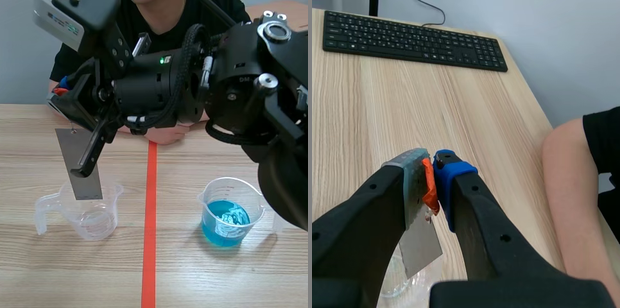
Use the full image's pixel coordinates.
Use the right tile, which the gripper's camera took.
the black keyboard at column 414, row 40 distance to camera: 557 mm.
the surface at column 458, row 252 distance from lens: 344 mm.
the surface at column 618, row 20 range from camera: 572 mm.
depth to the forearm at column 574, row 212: 389 mm.
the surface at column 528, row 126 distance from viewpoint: 542 mm.
